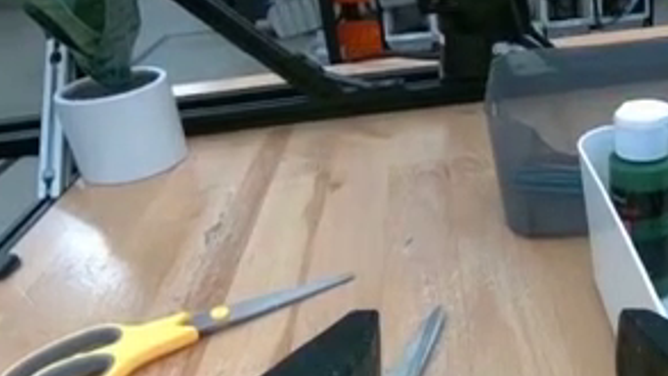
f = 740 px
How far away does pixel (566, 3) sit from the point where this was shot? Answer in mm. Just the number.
2253
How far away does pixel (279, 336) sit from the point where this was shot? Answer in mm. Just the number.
404
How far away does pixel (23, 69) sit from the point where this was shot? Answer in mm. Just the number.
3858
